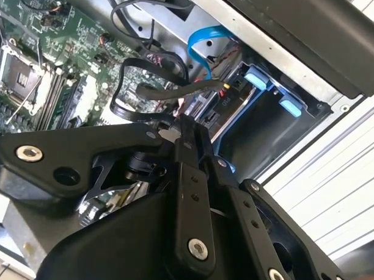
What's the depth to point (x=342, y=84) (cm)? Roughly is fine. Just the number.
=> 15
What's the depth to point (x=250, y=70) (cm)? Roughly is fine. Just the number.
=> 17
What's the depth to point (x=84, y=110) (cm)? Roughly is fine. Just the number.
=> 37
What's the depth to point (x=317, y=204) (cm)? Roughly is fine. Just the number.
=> 38
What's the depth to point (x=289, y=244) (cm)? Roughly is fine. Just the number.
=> 9
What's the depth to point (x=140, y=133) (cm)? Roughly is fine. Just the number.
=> 11
